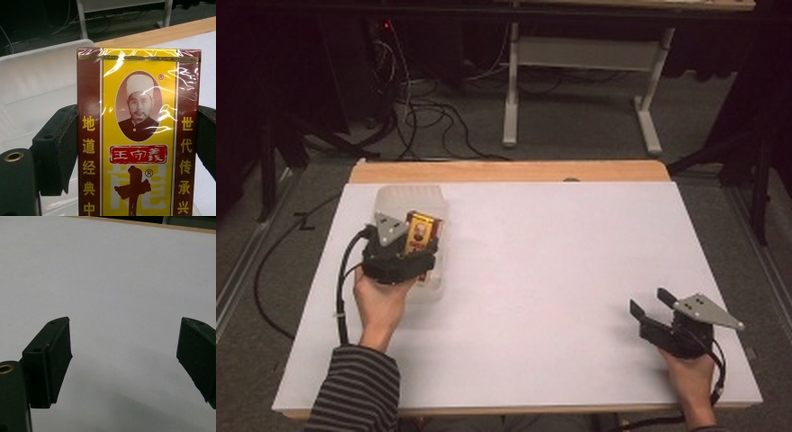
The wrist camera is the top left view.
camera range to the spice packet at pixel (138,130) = 96 millimetres.
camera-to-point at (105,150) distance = 97 millimetres.
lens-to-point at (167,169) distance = 97 millimetres.
